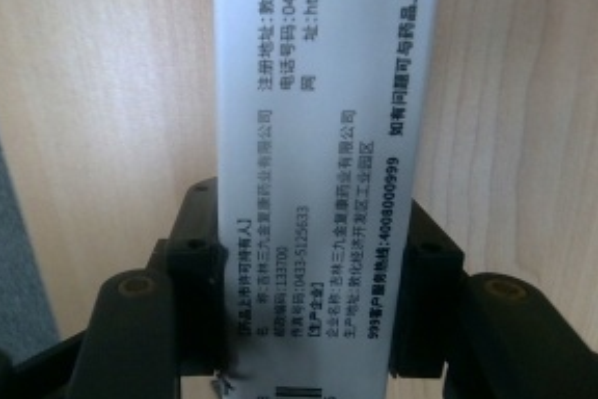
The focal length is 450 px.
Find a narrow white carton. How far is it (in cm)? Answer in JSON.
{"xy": [327, 7], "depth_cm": 6.4}
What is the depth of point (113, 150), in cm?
21.0
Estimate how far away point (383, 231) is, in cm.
7.4
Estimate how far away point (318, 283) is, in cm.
7.8
